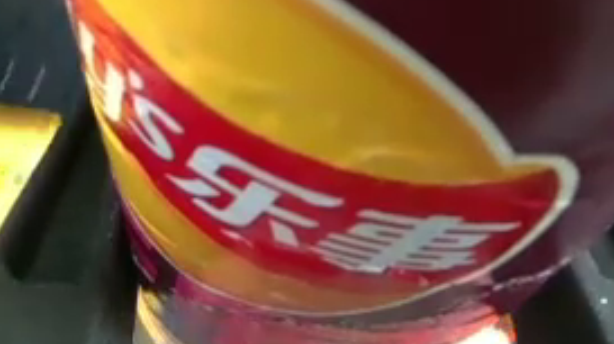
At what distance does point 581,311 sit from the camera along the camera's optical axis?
8.7 cm

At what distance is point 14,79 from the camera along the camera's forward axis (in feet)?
1.532

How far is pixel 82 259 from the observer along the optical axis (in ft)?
0.284

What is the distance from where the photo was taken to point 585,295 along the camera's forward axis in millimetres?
87

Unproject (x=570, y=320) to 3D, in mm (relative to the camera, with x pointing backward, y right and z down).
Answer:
(-90, 30, 17)

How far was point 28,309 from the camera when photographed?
0.080m

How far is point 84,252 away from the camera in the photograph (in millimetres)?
87

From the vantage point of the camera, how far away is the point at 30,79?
471 millimetres

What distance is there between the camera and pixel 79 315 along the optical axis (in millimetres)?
80

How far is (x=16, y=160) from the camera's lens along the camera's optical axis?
1.259ft
